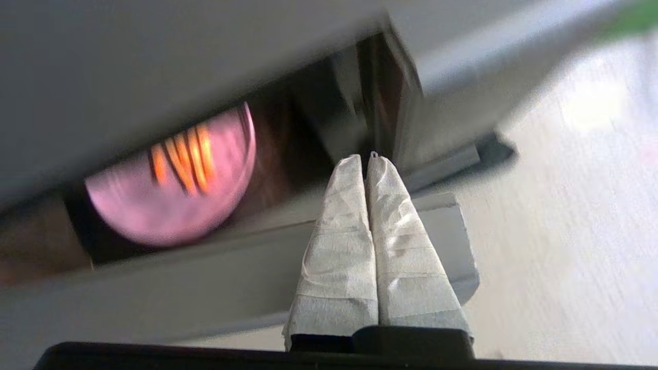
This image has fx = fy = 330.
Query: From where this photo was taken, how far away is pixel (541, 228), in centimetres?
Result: Depth: 35.2 cm.
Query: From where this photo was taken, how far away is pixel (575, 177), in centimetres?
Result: Depth: 35.2 cm.
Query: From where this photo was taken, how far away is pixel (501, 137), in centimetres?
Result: Depth: 36.7 cm.
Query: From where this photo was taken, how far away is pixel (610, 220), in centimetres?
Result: Depth: 34.3 cm.
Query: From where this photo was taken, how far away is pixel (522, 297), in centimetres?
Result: Depth: 34.8 cm.
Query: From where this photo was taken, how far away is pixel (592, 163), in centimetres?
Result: Depth: 35.0 cm.
